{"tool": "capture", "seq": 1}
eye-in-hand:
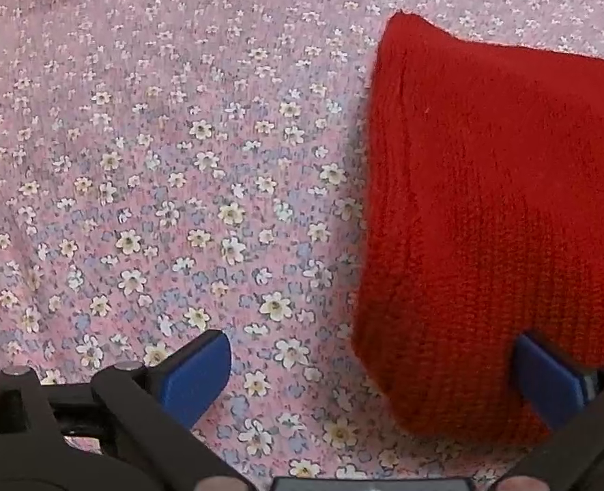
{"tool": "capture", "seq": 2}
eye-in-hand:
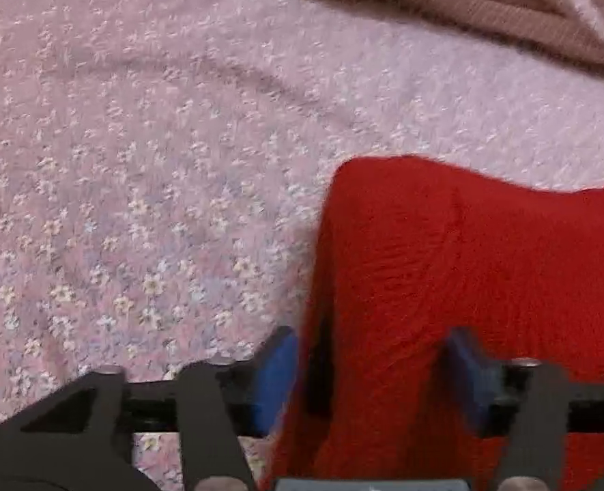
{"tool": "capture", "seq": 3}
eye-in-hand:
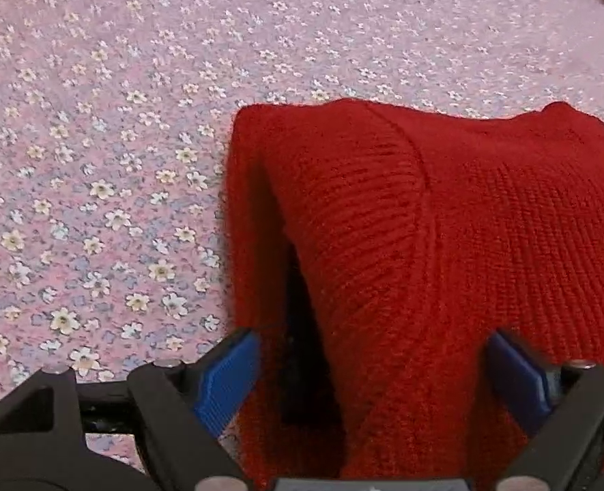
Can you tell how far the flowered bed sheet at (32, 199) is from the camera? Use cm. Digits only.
21.8
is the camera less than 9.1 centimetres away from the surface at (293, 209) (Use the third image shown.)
no
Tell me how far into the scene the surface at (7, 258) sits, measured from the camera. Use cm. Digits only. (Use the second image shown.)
23.3
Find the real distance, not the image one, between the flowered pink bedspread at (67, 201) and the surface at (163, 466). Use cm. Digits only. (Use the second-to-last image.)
15.8
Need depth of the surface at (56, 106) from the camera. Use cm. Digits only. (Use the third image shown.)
25.3
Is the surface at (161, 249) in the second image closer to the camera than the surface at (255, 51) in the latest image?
yes
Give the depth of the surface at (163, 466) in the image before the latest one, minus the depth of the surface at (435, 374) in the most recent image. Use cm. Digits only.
5.5
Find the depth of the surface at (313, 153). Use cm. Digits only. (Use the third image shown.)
17.5
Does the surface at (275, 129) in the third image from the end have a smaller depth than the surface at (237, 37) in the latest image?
yes
